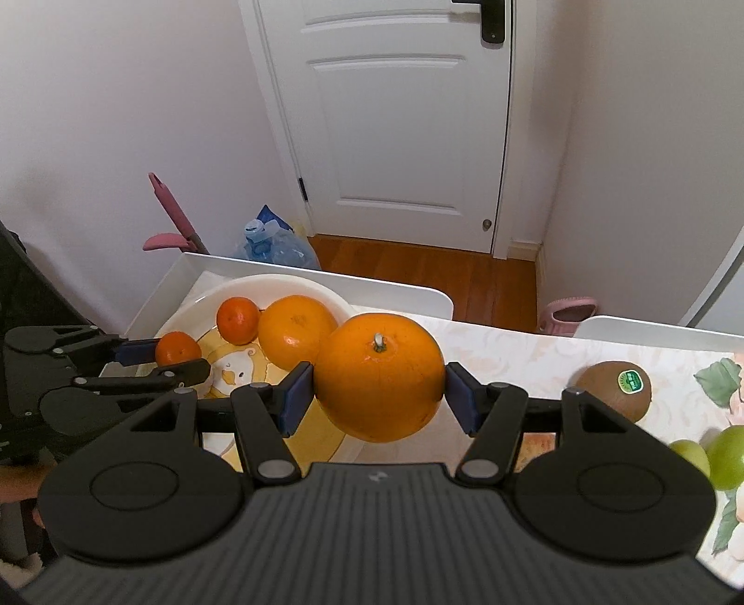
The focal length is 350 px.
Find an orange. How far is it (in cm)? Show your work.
Pixel: (293, 326)
Edge pixels: (271, 362), (313, 299)
Span in the image = √((313 − 271)² + (362 − 299)²) = 76 px
Real span ≈ 5.5 cm
Depth = focal length × real span / span in the image = 350 × 5.5 / 76 = 25.3 cm
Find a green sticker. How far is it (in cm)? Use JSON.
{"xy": [631, 383], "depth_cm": 18.5}
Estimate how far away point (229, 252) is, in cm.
105.8
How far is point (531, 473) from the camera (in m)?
0.052
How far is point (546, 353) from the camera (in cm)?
24.7
